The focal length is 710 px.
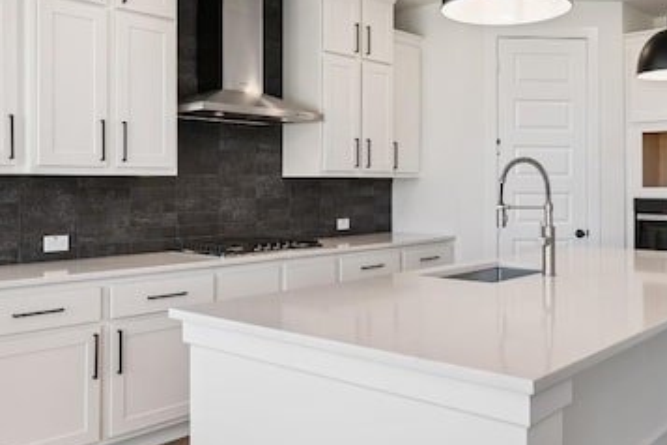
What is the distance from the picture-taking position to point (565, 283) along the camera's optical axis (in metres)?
2.60

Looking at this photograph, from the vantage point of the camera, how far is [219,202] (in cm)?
437

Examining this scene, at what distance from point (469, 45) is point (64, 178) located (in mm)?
2933

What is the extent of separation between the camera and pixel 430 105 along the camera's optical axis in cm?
527

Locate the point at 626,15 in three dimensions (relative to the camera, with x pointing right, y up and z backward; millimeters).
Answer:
(2199, 1546, -5059)

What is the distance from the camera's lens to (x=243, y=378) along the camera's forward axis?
6.87ft

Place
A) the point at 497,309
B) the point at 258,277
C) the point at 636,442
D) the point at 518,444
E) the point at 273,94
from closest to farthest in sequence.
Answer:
the point at 518,444 < the point at 497,309 < the point at 636,442 < the point at 258,277 < the point at 273,94

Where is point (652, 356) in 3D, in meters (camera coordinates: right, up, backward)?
(1.38, -0.58, -2.99)

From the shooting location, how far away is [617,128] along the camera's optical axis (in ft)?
16.4

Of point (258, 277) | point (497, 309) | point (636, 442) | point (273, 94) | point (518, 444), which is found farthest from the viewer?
point (273, 94)

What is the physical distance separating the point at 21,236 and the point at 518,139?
328 centimetres

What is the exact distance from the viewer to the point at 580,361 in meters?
1.53

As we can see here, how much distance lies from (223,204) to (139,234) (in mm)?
584

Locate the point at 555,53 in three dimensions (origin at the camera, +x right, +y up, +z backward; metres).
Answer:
(1.64, 1.24, -5.03)

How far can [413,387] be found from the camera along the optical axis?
5.44ft

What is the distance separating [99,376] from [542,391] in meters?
2.33

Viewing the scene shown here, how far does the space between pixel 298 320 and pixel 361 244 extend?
2494mm

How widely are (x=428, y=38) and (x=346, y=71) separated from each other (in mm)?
1004

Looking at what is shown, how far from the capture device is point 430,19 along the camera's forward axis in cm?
526

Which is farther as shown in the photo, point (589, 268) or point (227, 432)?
point (589, 268)

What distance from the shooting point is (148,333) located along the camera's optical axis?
135 inches

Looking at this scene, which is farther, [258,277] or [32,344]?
[258,277]

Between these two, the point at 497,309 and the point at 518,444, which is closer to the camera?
the point at 518,444
